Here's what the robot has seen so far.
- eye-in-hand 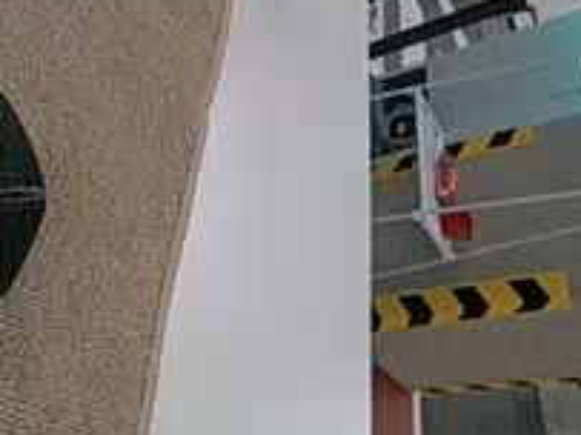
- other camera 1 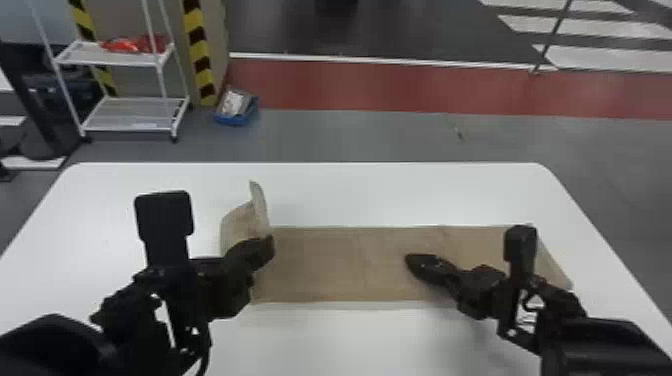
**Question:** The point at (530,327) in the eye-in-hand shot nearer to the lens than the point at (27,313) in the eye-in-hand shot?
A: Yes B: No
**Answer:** B: No

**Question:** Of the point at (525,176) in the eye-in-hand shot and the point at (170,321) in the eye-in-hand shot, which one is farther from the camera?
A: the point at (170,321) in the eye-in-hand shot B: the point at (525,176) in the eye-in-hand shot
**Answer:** B: the point at (525,176) in the eye-in-hand shot

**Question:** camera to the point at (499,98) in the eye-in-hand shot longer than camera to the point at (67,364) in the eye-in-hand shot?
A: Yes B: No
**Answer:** A: Yes

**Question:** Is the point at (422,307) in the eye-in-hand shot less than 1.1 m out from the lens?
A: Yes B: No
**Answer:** B: No

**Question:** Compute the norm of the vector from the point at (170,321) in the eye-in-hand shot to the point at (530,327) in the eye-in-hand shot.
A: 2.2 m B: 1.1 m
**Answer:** A: 2.2 m

